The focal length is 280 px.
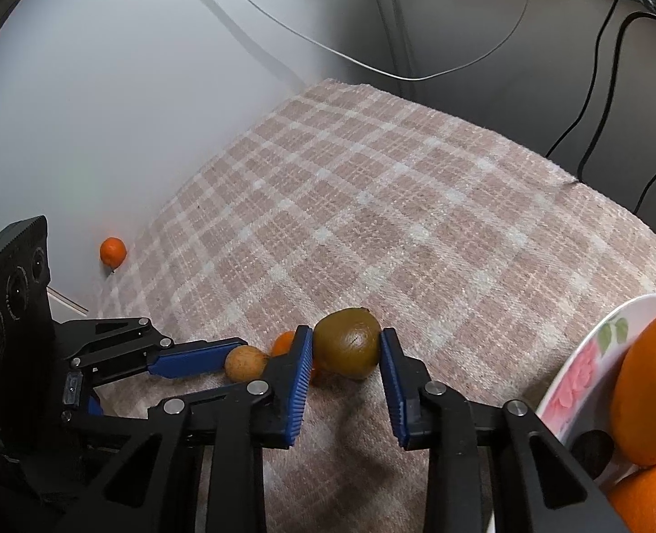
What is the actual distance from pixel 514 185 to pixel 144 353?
254 mm

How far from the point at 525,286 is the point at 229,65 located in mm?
350

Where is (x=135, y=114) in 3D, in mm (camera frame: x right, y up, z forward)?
(-211, 162, 213)

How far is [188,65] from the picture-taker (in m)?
0.215

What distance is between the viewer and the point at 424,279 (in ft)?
0.475

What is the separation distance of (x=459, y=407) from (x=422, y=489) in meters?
0.071

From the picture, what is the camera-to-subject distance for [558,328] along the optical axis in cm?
10.4

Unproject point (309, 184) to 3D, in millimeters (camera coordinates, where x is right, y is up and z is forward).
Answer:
(-15, 65, 212)

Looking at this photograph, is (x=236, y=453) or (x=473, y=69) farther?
(x=473, y=69)

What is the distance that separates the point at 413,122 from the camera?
0.212m

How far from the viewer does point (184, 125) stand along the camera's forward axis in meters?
0.259

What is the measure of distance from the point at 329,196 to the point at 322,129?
0.097 meters

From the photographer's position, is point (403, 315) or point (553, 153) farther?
point (553, 153)

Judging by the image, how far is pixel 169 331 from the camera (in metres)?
0.187

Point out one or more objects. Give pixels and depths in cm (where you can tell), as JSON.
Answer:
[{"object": "flowered white plate", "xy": [575, 368]}, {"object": "brown-green kiwi", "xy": [347, 343], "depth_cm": 11.3}, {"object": "tan fruit", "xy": [244, 364], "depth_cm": 13.1}]

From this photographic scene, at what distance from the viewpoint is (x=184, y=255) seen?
0.224 meters

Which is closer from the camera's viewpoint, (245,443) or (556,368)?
(245,443)

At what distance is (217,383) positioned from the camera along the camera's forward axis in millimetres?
152
